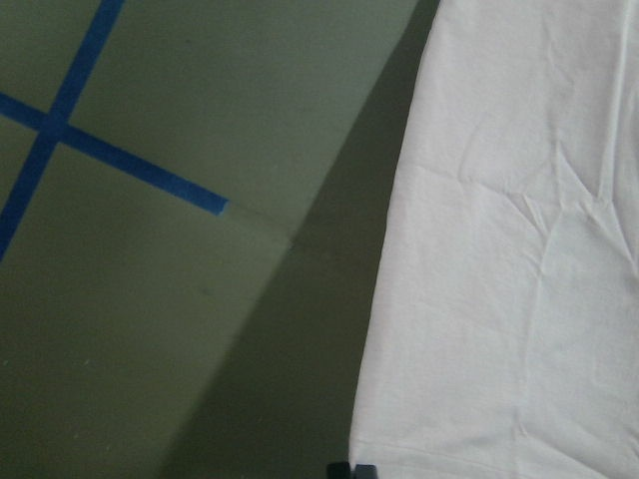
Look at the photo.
What distance is point [231, 430] from the camera at in m? Just the number.
0.249
At what distance from the camera does point [153, 141] appear in m? Just the number.
0.238
I'm checking: point [480, 64] further than 0.13 m from the camera? (yes/no)
yes
Depth to point [559, 417], please. (in m) Just the number.
0.255
the camera and point [319, 86] more than 0.4 m apart? (yes/no)
no
What's the z-distance of point [316, 351] from the camera in m? Just the number.
0.250
